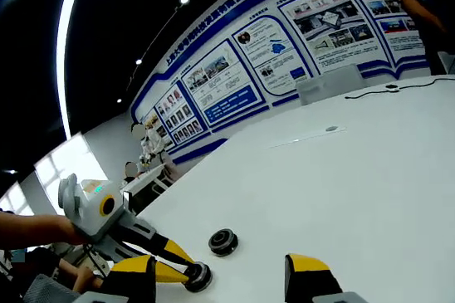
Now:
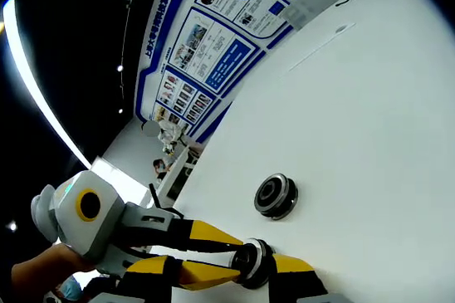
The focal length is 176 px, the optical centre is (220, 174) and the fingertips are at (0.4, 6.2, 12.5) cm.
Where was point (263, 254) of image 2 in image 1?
[204, 273]
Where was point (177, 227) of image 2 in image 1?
[156, 239]
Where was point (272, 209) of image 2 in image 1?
[218, 249]
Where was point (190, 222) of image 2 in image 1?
[166, 239]
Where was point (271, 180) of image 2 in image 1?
[224, 232]
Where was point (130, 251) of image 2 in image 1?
[121, 244]
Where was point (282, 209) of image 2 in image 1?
[224, 251]
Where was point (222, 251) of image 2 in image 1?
[180, 263]
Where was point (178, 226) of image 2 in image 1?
[157, 238]
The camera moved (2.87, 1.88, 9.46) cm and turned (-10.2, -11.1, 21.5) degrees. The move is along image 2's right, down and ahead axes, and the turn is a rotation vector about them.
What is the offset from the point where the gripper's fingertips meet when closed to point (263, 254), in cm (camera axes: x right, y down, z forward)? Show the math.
In image 1: (204, 273)
Lens distortion: too large to triangulate
Depth ≈ 12.2 cm
Right of the camera ≈ 3.3 cm
Down from the camera ≈ 6.1 cm
Offset = (right, down, depth) − fingertips = (3.3, 6.1, 12.2) − (0.4, 6.2, 12.5) = (2.9, -0.1, -0.3) cm
Between the fingers? maybe
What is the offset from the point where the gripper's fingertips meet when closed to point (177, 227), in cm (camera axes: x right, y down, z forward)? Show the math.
In image 1: (156, 239)
Lens distortion: noticeable, but triangulation still works here
With the camera's turn undone = (156, 239) rotated by (10.2, 11.1, -21.5) degrees = (214, 215)
Shift in x = 214 − 177 = 37 px
Pixels from centre = 214 − 220 = -6 px
Depth = (focal length × move right − pixels from centre × move ahead) ÷ shift = (176 × 2.87 − (-6) × 9.46) ÷ 37 = (505.12 − (-56.76)) ÷ 37 = 561.88 ÷ 37 = 15.2 cm
Right of the camera ≈ -3.9 cm
Down from the camera ≈ 4.7 cm
Offset = (right, down, depth) − fingertips = (-3.9, 4.7, 15.2) − (0.4, 6.2, 12.5) = (-4.3, -1.5, 2.7) cm
Between the fingers? no
